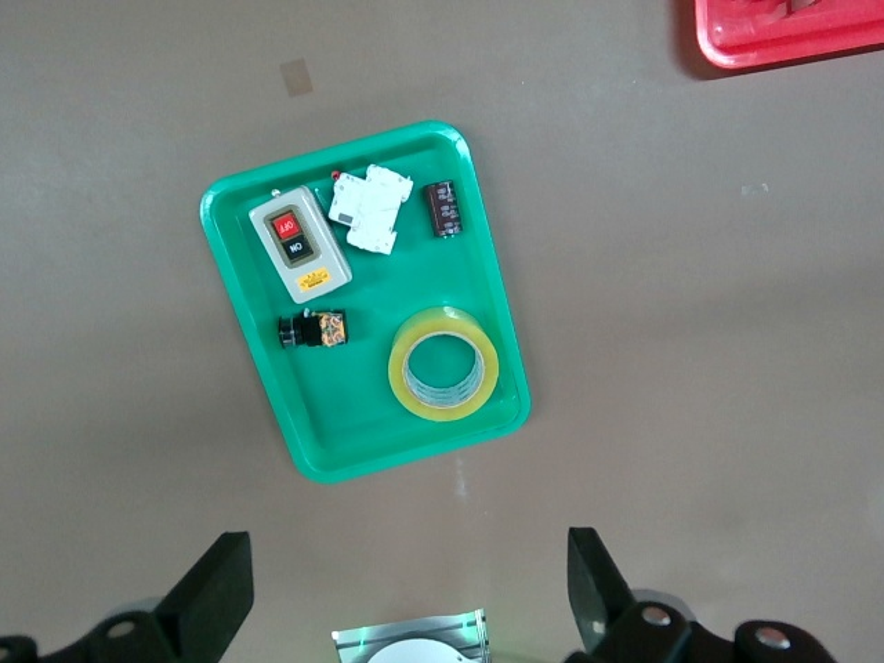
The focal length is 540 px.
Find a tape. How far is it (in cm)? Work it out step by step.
Position in the image: (437, 404)
Endpoints: (443, 307), (443, 420)
Size in pixels = 420 - 307 = 113 px
Actual size: about 11.7 cm
Depth = focal length * actual size / size in pixels = 540 * 11.7 / 113 = 55.9 cm
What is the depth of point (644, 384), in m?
0.609
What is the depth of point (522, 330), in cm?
58.3
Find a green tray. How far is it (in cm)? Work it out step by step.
Position in the image: (346, 424)
Endpoints: (325, 150), (411, 460)
Size in pixels = sqrt((411 - 325)^2 + (460 - 150)^2) = 322 px
Actual size: about 33.1 cm
Depth = focal length * actual size / size in pixels = 540 * 33.1 / 322 = 55.5 cm
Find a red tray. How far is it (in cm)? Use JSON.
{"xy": [741, 33], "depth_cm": 50.8}
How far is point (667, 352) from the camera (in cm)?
60.0
